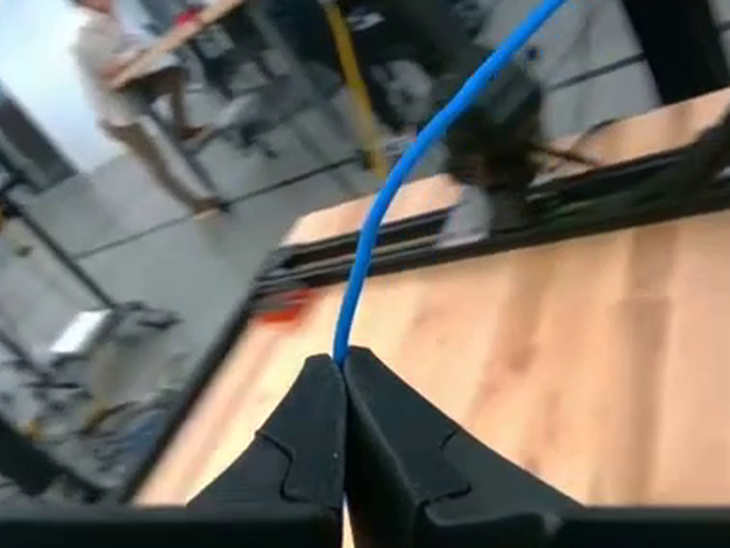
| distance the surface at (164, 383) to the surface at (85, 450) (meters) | 0.39 |
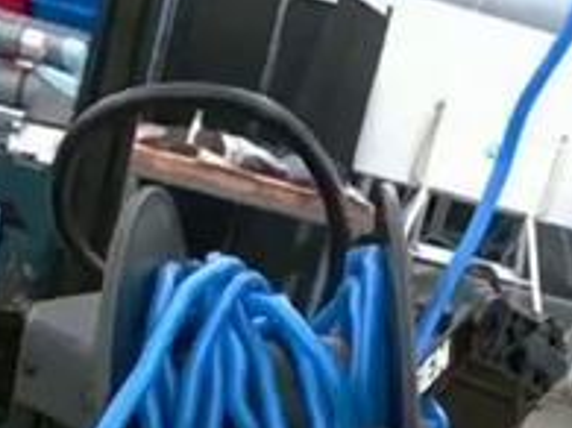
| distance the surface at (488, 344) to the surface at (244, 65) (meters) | 3.66 |
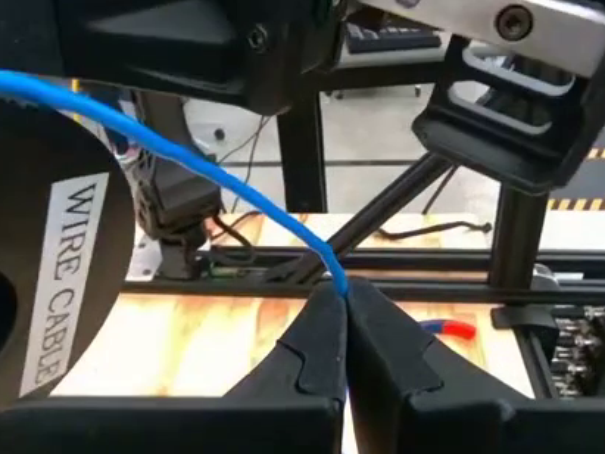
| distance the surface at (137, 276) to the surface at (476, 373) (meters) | 0.53 |
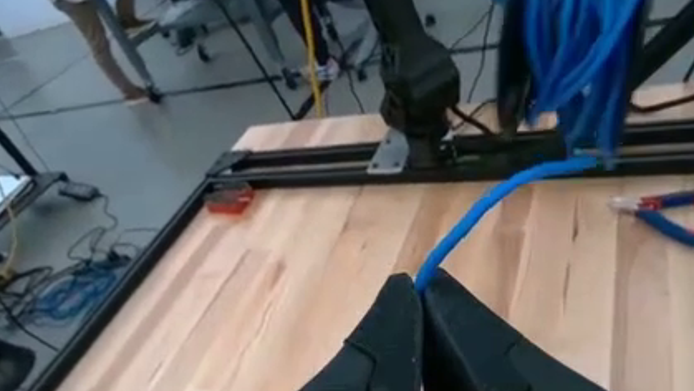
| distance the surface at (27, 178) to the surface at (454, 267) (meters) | 2.67 |
